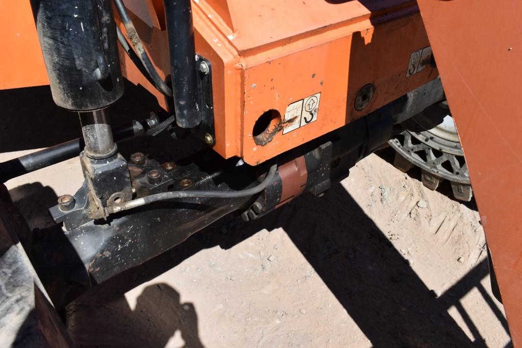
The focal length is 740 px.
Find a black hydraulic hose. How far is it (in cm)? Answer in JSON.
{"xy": [196, 194], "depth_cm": 198.9}
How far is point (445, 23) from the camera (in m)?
1.674
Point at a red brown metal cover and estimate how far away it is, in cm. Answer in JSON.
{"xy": [292, 179], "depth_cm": 225.5}
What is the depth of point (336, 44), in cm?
190.3
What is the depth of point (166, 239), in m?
2.089
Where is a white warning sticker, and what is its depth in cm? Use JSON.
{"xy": [302, 112], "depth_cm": 195.3}
